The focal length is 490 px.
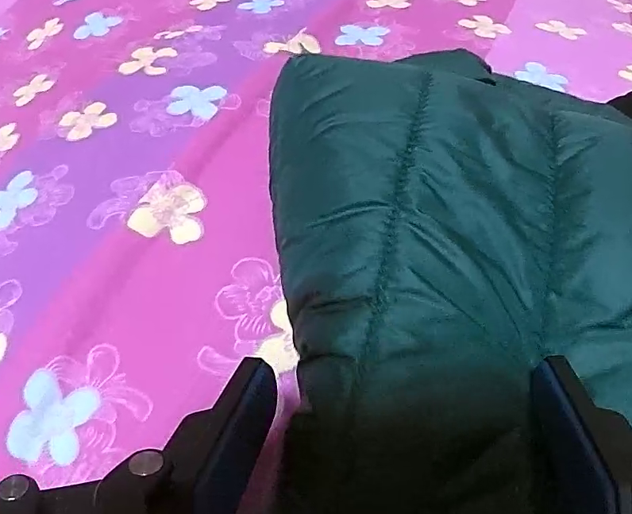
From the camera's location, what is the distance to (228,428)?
9.2 cm

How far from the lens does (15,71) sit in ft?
1.070

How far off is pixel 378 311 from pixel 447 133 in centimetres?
6.0

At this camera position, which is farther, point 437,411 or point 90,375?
point 90,375

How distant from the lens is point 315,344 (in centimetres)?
10.9

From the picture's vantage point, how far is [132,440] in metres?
0.148

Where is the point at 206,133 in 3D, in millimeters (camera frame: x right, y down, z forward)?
(-59, -64, 248)

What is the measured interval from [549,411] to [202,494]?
7.1cm

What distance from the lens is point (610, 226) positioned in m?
0.121

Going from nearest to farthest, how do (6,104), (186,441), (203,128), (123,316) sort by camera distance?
(186,441) < (123,316) < (203,128) < (6,104)

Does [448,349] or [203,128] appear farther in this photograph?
[203,128]

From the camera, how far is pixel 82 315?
0.180 meters

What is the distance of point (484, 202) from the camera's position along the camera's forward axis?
0.124m

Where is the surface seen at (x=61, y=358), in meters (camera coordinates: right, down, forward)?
(-0.099, 0.039, 0.167)

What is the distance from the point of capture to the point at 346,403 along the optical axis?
0.100 m

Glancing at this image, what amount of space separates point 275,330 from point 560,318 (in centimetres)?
9.8

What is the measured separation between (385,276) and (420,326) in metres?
0.014

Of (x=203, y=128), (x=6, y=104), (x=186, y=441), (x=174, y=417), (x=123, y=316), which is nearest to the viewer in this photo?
(x=186, y=441)

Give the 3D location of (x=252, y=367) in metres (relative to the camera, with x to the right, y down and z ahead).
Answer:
(-0.016, 0.026, 0.114)

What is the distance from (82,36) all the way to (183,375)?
32.6 cm

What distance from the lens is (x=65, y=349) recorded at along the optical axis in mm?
170

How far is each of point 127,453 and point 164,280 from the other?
0.232ft

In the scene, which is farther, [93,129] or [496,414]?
[93,129]
